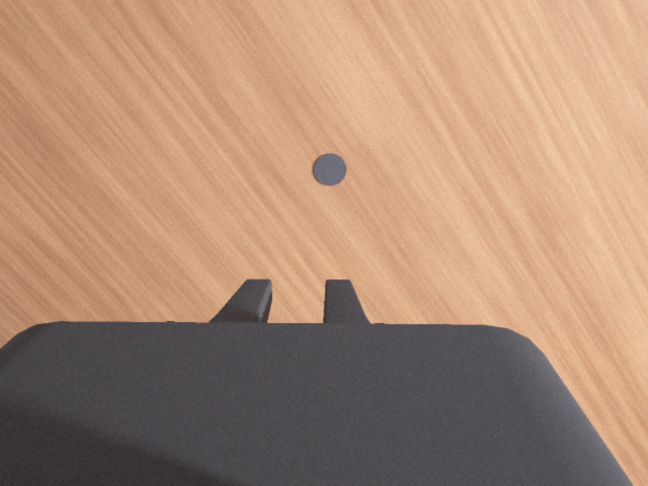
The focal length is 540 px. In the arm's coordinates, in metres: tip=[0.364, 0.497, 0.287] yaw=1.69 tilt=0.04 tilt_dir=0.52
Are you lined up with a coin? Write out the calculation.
Coin: at (330, 169)
Where the gripper would land: (317, 125)
Error right in the picture ~ 0.009 m
Error up in the picture ~ -0.032 m
Picture right, in the arm's axes = (cos(yaw), sin(yaw)) = (cos(1.69), sin(1.69)) = (-0.119, 0.993)
Picture up, in the arm's axes = (-sin(yaw), cos(yaw)) = (-0.993, -0.119)
Move = error right * picture right + error up * picture up = 0.009 * (-0.119, 0.993) + (-0.032) * (-0.993, -0.119) = (0.031, 0.013) m
Target = tip + move = (0.364, 0.497) + (0.031, 0.013) = (0.395, 0.510) m
Distance to move = sqrt(0.031**2 + 0.013**2) = 0.034 m
Lined up (within 0.02 m)? 0.034 >= 0.02, so no
